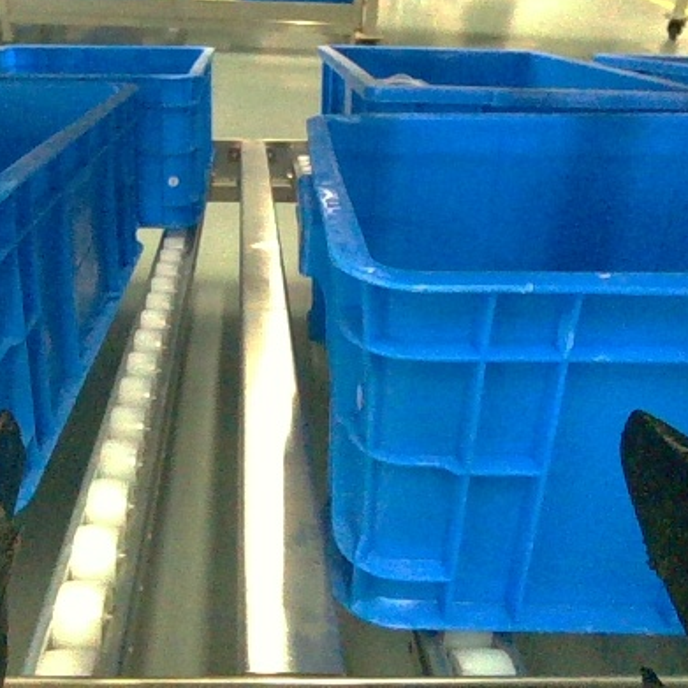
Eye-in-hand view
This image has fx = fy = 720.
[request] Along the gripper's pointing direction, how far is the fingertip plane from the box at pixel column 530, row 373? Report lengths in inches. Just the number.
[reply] 4.9
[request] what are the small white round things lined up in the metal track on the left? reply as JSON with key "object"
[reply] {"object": "rollers"}
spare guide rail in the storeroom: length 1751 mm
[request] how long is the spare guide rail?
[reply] The spare guide rail is 1751 mm long.
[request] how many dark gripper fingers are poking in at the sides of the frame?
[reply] two
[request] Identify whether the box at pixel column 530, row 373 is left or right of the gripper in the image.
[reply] right
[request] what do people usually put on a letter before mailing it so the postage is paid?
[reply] a stamp
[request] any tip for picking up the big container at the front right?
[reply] grip the rim and keep it level
